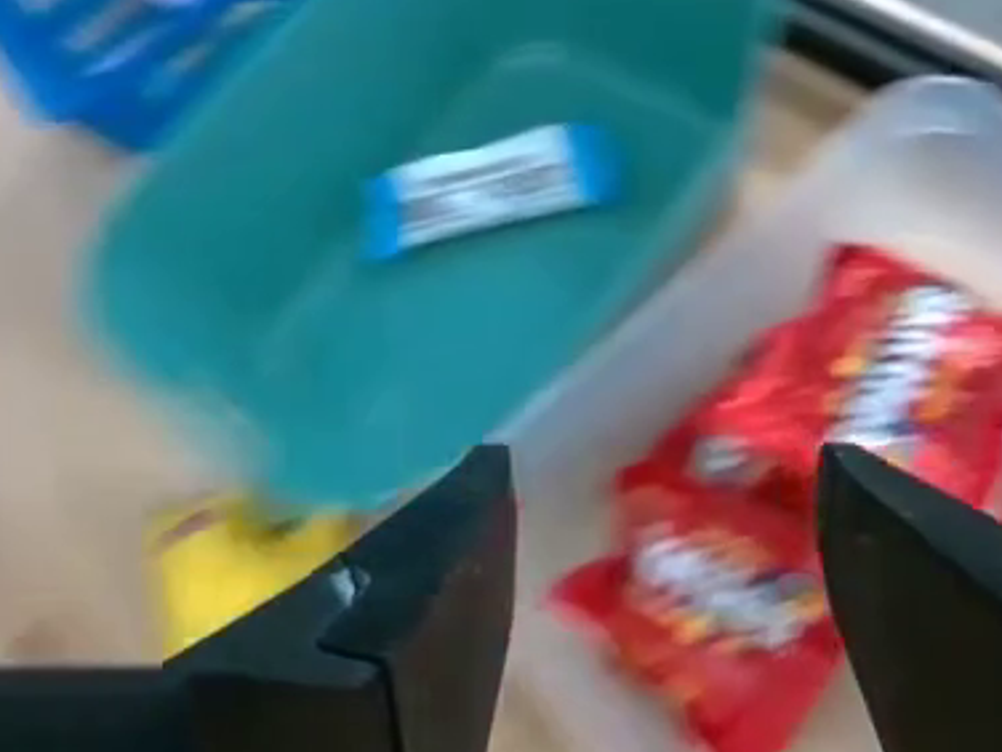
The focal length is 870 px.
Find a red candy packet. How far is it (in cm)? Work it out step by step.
Pixel: (702, 606)
Edge pixels: (623, 498), (808, 709)
Size in pixels = √((808 - 623)² + (709 - 498)²) = 281 px
Actual size ≈ 7.4 cm
Depth = focal length × actual size / size in pixels = 870 × 7.4 / 281 = 22.9 cm
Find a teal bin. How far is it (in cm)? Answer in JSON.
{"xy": [542, 4], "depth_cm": 32.6}
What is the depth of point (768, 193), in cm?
30.5
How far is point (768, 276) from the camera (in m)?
0.248
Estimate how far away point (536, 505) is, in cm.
24.8
